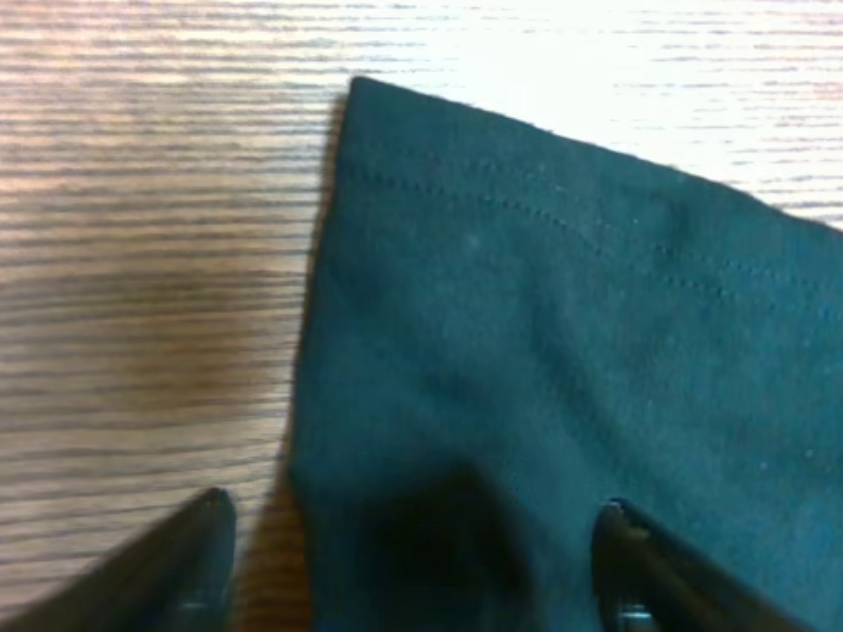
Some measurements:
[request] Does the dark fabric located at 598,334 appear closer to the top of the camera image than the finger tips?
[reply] yes
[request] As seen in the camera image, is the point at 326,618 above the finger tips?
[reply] no
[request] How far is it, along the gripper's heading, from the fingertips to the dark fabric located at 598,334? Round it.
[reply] 5 centimetres
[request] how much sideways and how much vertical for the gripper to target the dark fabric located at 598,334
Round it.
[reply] right: 4 centimetres; up: 1 centimetre
